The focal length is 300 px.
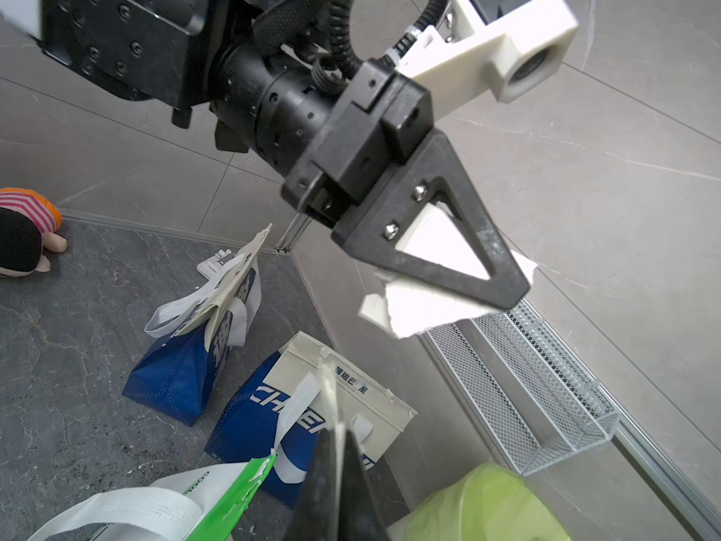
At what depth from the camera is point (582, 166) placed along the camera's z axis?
0.527 m

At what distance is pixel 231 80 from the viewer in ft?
0.517

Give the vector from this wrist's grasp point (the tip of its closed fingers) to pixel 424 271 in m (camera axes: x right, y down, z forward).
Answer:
(0.034, -0.050, 0.046)

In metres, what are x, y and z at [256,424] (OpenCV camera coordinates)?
(-0.144, 0.196, 0.405)

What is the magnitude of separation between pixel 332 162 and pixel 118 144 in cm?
70.6

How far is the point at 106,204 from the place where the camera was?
0.651 meters

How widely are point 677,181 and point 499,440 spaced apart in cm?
42.6

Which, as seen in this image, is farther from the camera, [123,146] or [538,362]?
[123,146]

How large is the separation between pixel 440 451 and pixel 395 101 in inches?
26.55

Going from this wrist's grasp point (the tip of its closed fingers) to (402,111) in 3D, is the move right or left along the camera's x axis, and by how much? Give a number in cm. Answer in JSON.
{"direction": "right", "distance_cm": 2.1}

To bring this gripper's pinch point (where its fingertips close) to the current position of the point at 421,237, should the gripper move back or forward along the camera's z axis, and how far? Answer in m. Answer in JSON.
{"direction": "forward", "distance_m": 0.049}

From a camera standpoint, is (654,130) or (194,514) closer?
(194,514)

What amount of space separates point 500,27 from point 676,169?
505 millimetres

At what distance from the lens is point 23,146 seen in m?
0.516

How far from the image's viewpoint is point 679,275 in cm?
44.6

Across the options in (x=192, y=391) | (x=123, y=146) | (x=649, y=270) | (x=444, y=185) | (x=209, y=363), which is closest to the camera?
(x=444, y=185)

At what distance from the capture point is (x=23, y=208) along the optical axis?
1.469 feet

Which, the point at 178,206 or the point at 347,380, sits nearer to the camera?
the point at 347,380

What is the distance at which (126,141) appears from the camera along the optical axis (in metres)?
0.593

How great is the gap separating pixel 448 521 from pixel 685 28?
27.18 inches

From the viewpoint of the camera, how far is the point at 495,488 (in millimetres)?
392

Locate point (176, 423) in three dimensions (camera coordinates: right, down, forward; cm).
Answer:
(-28.9, 22.2, 45.3)

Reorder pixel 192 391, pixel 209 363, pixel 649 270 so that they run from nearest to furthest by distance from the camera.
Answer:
pixel 209 363 → pixel 192 391 → pixel 649 270

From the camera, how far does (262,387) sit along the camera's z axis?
38.7 centimetres

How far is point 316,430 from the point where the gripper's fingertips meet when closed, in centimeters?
36.5

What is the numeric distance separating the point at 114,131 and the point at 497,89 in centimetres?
71.8

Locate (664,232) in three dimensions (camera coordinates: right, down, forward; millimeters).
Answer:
(430, -50, 459)
